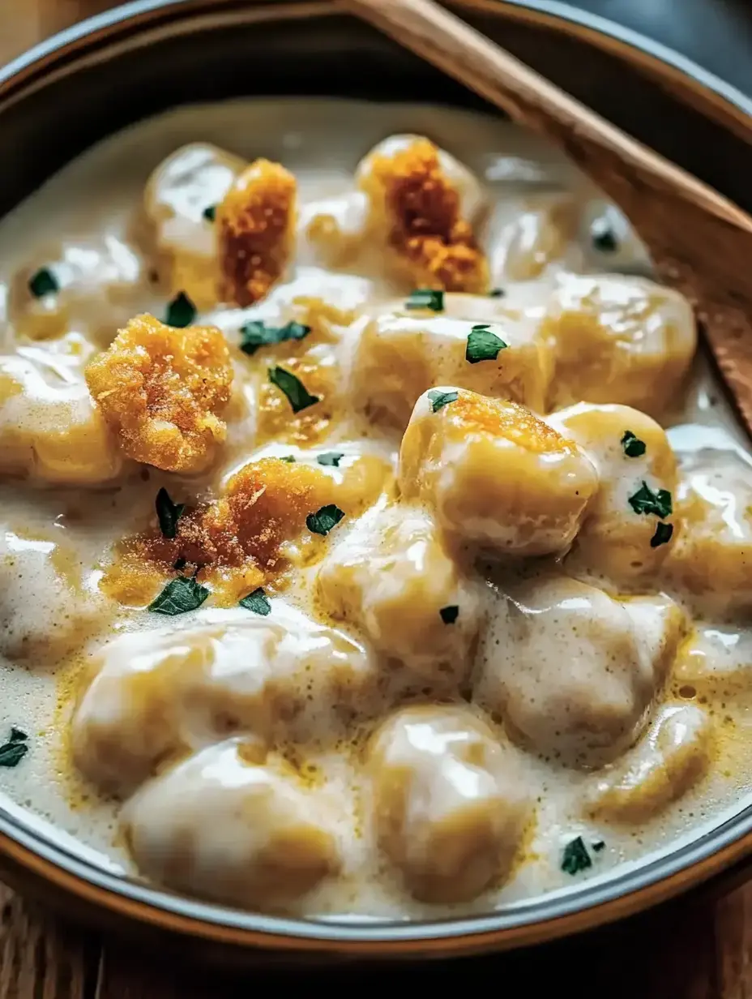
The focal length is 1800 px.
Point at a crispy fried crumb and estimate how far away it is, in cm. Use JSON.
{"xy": [164, 392], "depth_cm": 26.1}
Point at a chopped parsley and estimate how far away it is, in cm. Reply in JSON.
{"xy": [270, 334], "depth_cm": 28.0}
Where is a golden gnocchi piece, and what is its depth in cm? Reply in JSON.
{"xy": [213, 688], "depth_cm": 23.9}
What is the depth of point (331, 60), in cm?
31.4
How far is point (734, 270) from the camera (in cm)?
28.2
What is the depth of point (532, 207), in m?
0.304
